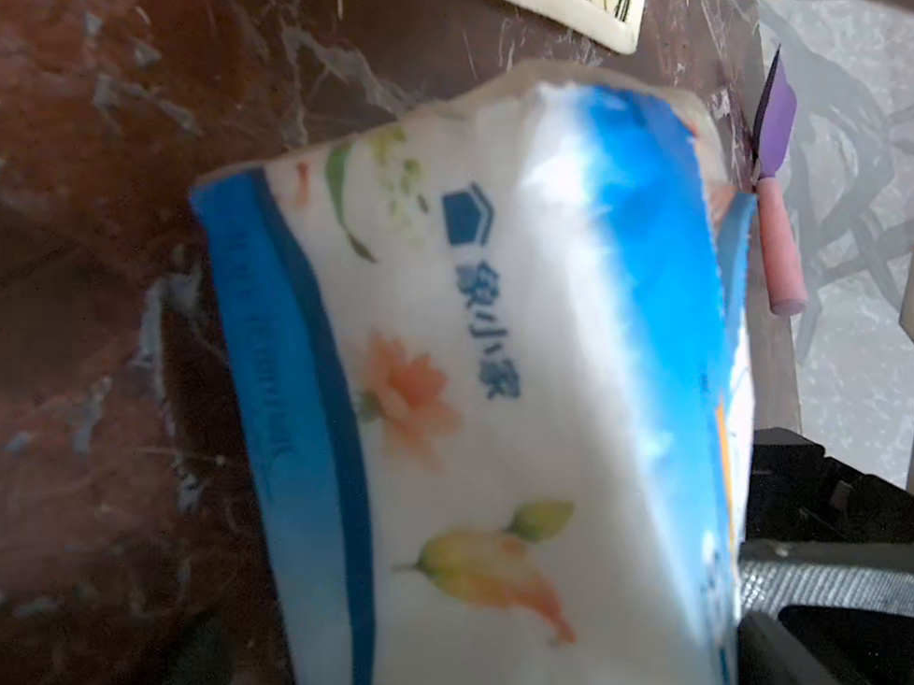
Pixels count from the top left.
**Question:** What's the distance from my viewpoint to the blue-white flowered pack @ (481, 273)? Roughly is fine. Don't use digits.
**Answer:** Seven centimetres

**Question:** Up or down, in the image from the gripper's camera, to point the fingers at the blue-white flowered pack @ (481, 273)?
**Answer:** Up

